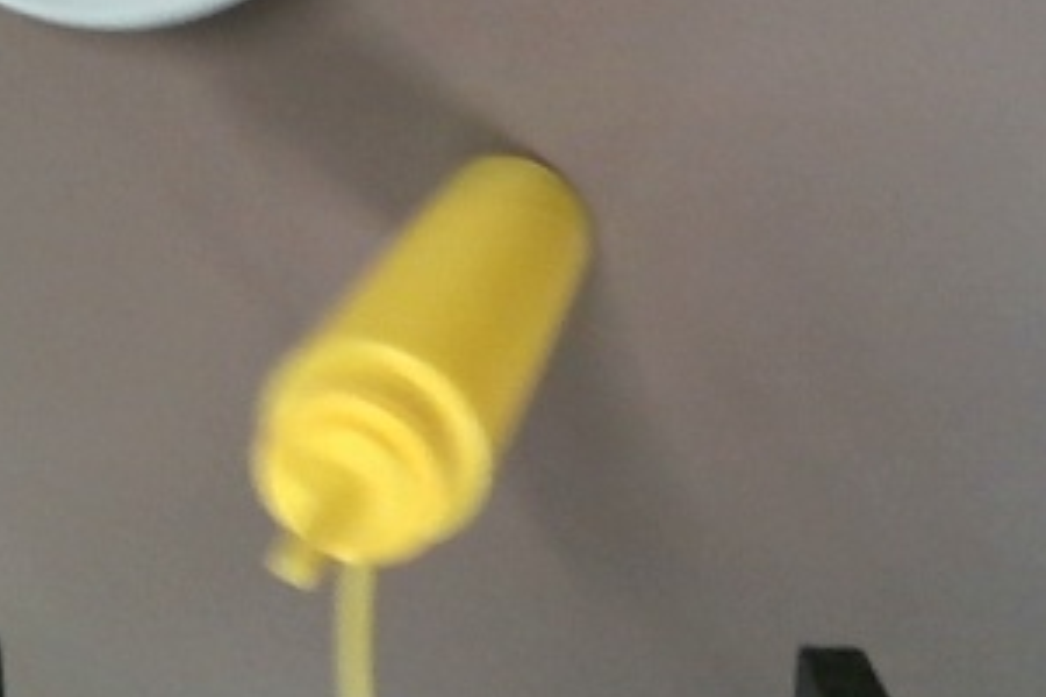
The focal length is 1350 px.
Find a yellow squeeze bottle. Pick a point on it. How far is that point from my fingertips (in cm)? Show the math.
Where the fingertips would meet: at (411, 677), depth ≈ 16.4 cm
Yellow squeeze bottle: at (395, 409), depth ≈ 27.7 cm
Forward = object depth − fingertip depth = 27.7 − 16.4 = 11.3 cm
Right of the fingertips ≈ -1.1 cm
Down from the fingertips ≈ -1.4 cm
Total distance = √(forward² + right² + down²) = √(11.3² + (-1.1)² + (-1.4)²) = 11.4 cm
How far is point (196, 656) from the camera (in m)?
0.500
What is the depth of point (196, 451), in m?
0.467
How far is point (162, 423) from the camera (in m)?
0.467
